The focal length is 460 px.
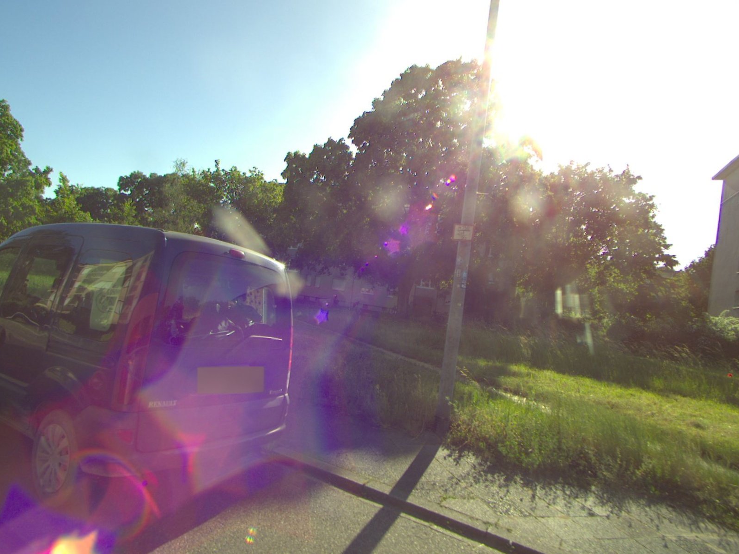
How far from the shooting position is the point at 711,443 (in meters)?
6.09

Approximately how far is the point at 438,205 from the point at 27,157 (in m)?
38.5

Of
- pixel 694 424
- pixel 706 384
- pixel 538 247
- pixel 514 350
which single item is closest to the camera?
pixel 694 424

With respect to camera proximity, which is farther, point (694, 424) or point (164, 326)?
point (694, 424)

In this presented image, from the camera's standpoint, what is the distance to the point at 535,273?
35.1m

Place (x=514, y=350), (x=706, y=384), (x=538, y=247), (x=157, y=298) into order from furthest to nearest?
(x=538, y=247)
(x=514, y=350)
(x=706, y=384)
(x=157, y=298)

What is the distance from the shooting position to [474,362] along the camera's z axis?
1117cm

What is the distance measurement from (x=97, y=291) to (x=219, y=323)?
30.8 inches

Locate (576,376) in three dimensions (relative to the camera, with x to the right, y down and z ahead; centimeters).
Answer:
(506, 237, 1147)

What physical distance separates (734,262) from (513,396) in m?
40.2

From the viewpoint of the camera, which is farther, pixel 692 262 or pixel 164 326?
pixel 692 262

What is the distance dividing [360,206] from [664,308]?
2985 centimetres

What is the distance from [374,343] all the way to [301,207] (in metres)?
16.7

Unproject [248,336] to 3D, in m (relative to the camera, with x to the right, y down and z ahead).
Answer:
(-0.89, 0.42, 3.29)

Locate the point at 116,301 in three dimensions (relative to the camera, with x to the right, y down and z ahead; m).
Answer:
(-1.55, 0.15, 2.71)

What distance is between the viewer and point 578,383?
10336 mm

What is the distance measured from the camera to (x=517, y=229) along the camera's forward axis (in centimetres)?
2477

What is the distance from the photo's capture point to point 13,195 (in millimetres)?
38777

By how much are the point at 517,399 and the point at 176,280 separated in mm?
6653

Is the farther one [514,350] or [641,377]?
[514,350]

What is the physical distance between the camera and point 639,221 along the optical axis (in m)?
31.2

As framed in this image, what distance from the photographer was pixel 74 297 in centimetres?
292

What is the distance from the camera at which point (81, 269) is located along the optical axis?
2932 mm
